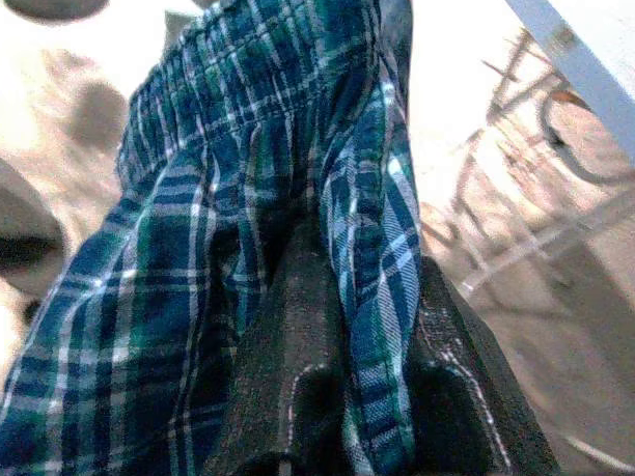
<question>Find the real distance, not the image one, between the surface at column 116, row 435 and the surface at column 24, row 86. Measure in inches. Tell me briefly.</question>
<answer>They're about 50.1 inches apart.</answer>
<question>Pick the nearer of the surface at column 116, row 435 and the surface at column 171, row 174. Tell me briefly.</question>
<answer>The surface at column 116, row 435 is the nearer one.</answer>
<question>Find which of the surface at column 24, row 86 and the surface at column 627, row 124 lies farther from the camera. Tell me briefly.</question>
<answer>The surface at column 24, row 86 is the farther one.</answer>
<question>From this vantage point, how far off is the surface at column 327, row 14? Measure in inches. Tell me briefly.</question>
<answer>It's 3.5 inches away.</answer>
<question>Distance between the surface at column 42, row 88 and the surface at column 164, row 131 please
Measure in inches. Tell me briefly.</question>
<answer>Roughly 47.5 inches in a straight line.</answer>
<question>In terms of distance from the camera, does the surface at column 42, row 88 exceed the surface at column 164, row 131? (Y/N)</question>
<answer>Y</answer>
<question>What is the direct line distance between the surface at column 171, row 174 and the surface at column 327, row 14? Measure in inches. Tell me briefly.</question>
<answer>2.0 inches or so.</answer>
